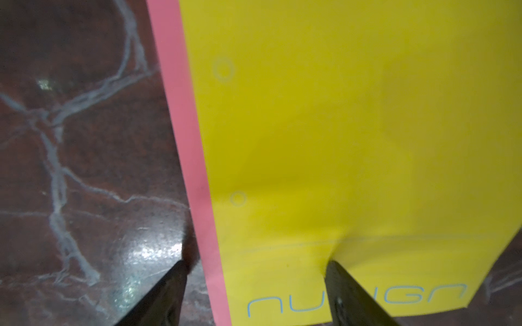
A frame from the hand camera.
[INFO] the yellow inner sheet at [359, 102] offset from gripper (L/R): right 40 mm
[INFO] the pink cover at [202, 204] offset from gripper (L/R): left 25 mm
[INFO] the yellow inner sheet along-axis offset from the fingertips: 12 mm
